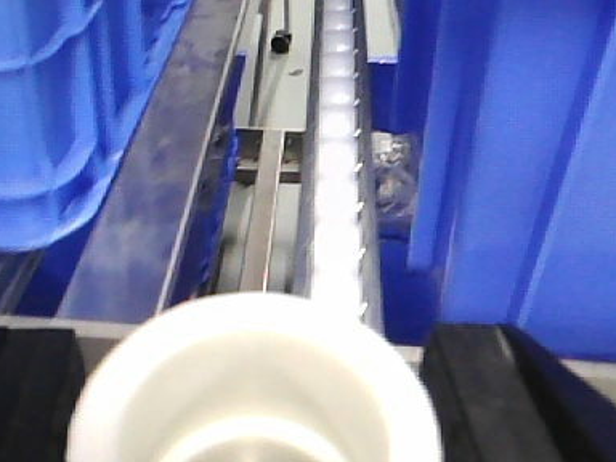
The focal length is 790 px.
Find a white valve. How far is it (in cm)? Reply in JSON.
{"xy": [255, 433], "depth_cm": 10.1}
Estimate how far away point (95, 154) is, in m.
0.36
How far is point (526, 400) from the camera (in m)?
0.09
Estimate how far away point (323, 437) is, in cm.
10.0
